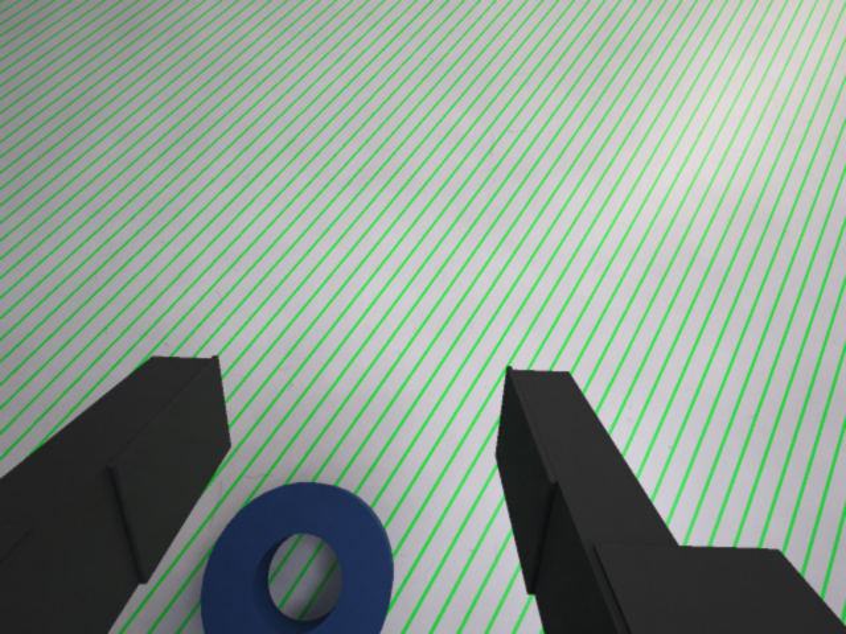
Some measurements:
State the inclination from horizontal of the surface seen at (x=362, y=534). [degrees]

0 degrees

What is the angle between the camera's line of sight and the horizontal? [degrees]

68 degrees

